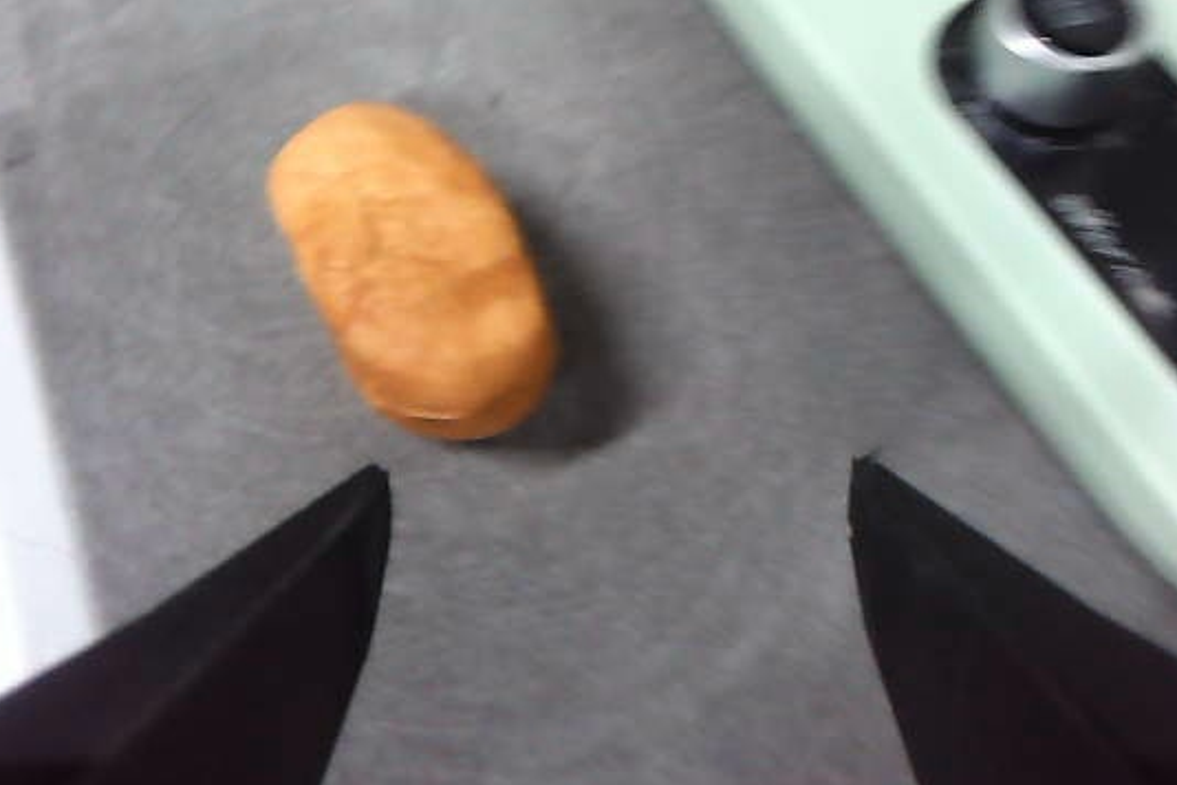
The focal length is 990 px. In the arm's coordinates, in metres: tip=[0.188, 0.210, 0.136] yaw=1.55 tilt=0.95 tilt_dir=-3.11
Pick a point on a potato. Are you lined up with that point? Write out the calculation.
Potato: pixel (415, 270)
Spot straight below the gripper: (655, 679)
Offset right in the picture ≈ -0.052 m
Offset up in the picture ≈ 0.077 m
Picture right, in the arm's axes = (cos(yaw), sin(yaw)) = (cos(1.55), sin(1.55)) = (0.021, 1.000)
Picture up, in the arm's axes = (-sin(yaw), cos(yaw)) = (-1.000, 0.021)
Move = offset right × picture right + offset up × picture up = -0.052 × (0.021, 1.000) + 0.077 × (-1.000, 0.021) = (-0.078, -0.050) m
New position = tip + move = (0.188, 0.210) + (-0.078, -0.050) = (0.110, 0.160) m
Distance to move = √((-0.078)² + (-0.050)²) = 0.093 m
Lined up (within 0.02 m)? 0.093 ≥ 0.02, so no
